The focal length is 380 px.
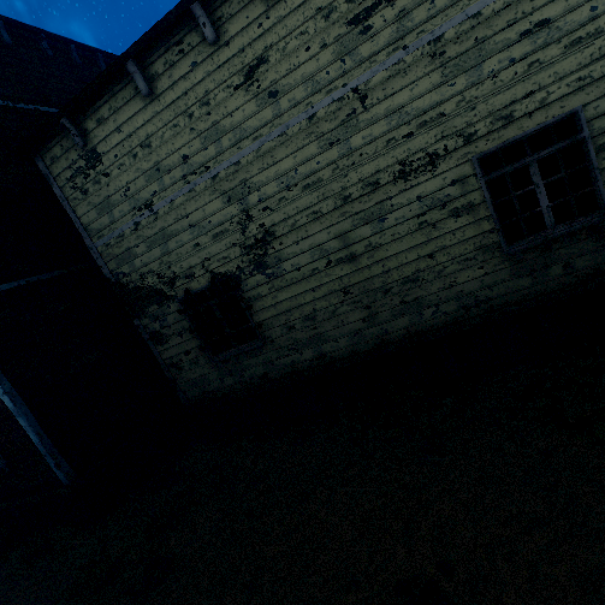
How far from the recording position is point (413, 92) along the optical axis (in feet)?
18.2

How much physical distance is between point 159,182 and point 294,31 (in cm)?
341

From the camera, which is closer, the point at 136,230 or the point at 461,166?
the point at 461,166

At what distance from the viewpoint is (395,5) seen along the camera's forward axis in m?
5.34

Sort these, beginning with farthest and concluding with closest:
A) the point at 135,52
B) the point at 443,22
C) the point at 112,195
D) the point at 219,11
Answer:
1. the point at 112,195
2. the point at 135,52
3. the point at 219,11
4. the point at 443,22

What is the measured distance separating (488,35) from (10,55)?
11.2 meters

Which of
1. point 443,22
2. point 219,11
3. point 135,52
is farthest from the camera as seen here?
point 135,52

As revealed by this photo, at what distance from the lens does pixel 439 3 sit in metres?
5.15

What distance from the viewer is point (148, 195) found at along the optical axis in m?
7.59

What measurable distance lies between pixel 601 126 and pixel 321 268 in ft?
14.5

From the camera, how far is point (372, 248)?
642 cm

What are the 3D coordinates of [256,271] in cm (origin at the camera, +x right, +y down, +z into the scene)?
(-82, -59, 730)

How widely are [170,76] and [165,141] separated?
1.00 m

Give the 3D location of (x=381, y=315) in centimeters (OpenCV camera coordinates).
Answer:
(143, 22, 674)

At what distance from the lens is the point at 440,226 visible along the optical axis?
596cm

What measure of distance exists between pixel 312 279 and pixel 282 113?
269cm

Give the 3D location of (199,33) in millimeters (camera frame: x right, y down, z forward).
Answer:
(-1567, -4168, 6359)

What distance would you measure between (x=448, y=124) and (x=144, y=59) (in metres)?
5.01

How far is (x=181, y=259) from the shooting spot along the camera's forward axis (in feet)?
25.6

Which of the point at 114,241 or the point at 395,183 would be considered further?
the point at 114,241

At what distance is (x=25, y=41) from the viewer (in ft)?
35.9

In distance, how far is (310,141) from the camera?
625cm
